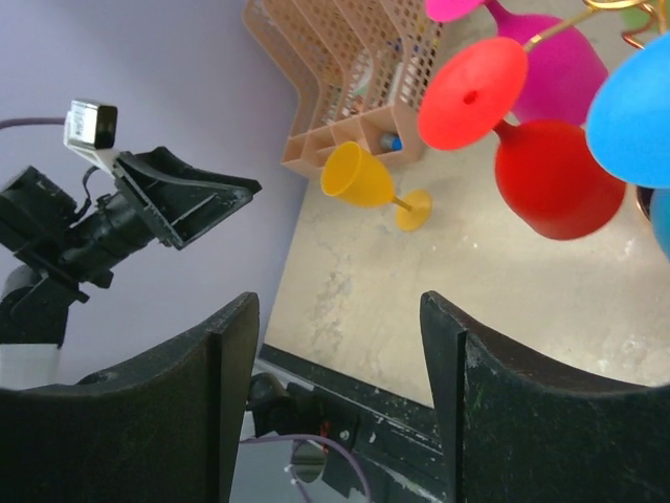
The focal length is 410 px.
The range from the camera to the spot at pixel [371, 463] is 23.2 inches.
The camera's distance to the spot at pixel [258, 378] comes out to 25.2 inches.
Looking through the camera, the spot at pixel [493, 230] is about 22.4 inches away.
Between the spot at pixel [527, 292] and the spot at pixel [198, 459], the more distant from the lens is the spot at pixel [527, 292].
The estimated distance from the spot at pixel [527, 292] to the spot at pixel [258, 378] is 16.2 inches.
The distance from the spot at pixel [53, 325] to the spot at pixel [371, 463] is 17.4 inches.
